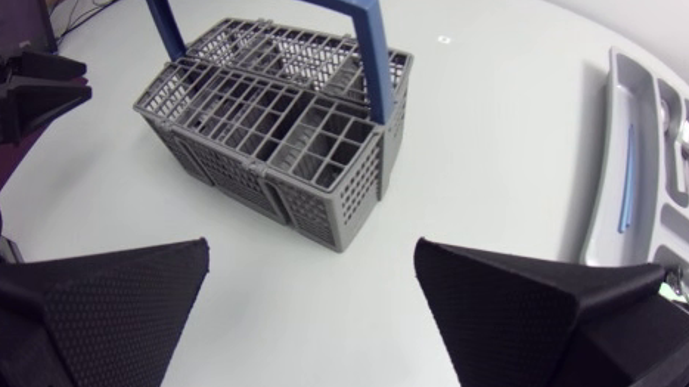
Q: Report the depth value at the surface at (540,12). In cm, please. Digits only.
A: 48.2
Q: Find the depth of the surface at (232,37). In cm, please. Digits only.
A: 30.1
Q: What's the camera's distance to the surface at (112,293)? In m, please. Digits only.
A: 0.057
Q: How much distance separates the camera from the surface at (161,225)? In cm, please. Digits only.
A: 33.2
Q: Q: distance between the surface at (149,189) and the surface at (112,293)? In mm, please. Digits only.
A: 352
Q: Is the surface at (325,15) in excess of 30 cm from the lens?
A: yes
